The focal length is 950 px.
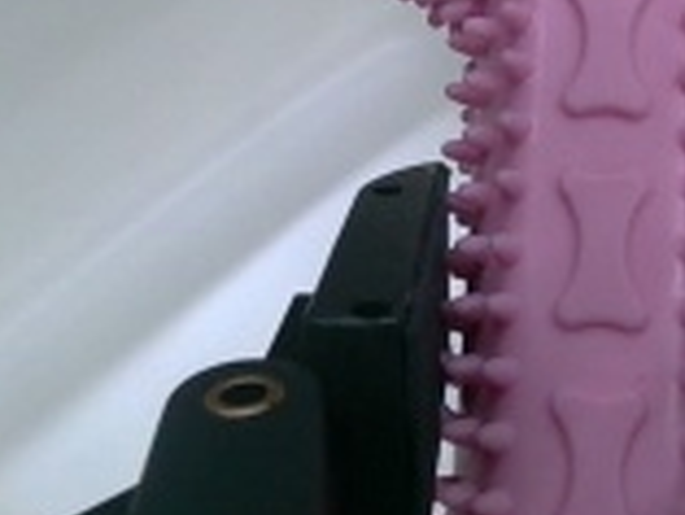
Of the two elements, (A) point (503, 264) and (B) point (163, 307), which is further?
(B) point (163, 307)

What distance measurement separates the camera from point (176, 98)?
310mm

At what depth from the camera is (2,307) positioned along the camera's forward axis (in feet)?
1.049

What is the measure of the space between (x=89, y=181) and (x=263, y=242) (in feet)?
0.189

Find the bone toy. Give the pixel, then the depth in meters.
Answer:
(604, 233), 0.076 meters

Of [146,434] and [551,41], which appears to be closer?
[551,41]

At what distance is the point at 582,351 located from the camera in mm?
75

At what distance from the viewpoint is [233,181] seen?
33.1cm

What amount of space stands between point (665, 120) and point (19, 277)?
0.894 ft

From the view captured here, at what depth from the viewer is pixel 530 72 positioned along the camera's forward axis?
81 millimetres

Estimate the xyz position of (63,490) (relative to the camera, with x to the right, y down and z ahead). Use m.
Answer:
(-0.082, 0.069, 0.308)

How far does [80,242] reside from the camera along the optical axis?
324 millimetres

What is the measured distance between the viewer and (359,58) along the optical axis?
334mm

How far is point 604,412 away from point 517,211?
1.8 centimetres

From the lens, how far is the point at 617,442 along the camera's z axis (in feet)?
0.238

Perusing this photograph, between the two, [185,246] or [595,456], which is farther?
[185,246]

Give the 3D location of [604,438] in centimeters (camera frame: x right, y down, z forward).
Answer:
(2.0, 1.4, 7.3)

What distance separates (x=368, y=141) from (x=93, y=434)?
128mm
